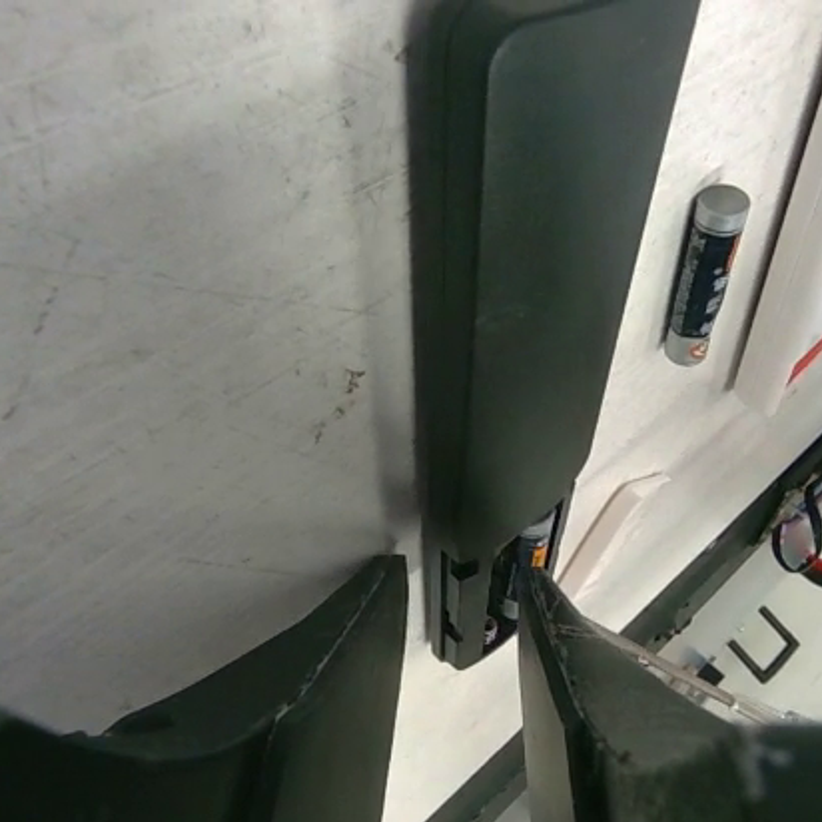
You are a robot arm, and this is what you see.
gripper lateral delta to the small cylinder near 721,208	Right: 0.048 m.
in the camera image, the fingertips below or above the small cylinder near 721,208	Below.
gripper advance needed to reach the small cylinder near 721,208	0.052 m.
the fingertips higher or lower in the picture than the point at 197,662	Higher.
